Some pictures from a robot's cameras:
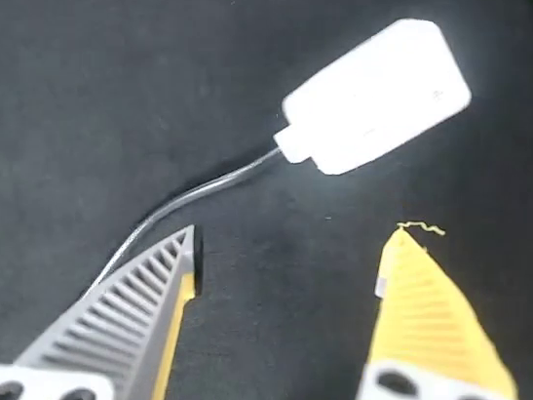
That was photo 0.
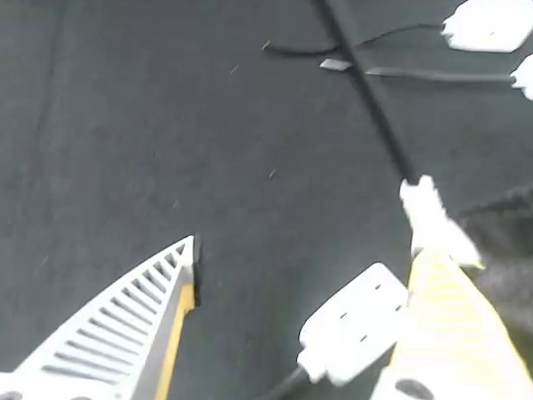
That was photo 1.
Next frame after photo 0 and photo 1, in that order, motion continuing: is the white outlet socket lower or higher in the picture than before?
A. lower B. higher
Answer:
A
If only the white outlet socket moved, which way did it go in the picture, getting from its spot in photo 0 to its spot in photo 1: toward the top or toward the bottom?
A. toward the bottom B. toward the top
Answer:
A
